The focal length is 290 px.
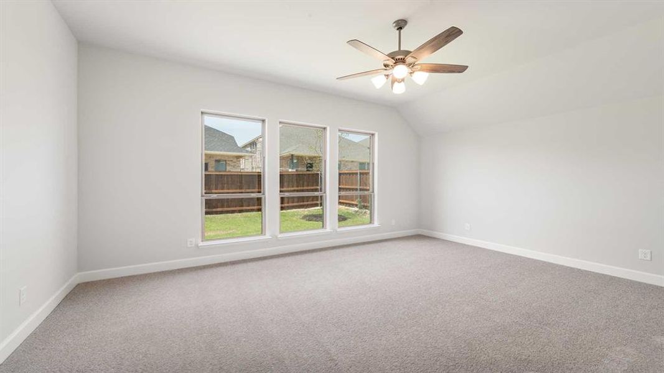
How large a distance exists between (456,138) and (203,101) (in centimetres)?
462

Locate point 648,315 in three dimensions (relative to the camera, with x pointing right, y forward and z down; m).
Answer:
(2.85, 2.57, 1.16)

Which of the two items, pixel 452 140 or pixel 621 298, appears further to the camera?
pixel 452 140

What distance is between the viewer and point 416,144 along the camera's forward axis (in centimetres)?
641

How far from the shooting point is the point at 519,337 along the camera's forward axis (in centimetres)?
218

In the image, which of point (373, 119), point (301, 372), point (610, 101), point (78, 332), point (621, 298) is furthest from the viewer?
point (373, 119)

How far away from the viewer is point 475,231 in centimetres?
540

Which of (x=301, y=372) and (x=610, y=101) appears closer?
(x=301, y=372)

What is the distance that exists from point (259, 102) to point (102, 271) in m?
3.03

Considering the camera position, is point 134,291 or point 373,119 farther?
point 373,119

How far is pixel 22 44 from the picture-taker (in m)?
2.08

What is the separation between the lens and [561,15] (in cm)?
264

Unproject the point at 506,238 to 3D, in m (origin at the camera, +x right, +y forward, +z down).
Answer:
(3.01, 4.93, 0.90)

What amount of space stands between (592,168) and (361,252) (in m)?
3.49

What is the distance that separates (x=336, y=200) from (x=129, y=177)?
3156 millimetres

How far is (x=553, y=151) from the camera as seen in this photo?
4.33m

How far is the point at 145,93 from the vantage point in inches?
143

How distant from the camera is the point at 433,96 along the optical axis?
16.9ft

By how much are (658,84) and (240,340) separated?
5133 mm

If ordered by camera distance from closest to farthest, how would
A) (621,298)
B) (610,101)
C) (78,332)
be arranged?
(78,332) → (621,298) → (610,101)

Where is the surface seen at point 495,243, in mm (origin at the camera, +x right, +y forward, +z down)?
(2904, 5066, 1010)

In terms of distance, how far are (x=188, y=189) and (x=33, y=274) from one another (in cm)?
183

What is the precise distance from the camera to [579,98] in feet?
12.7
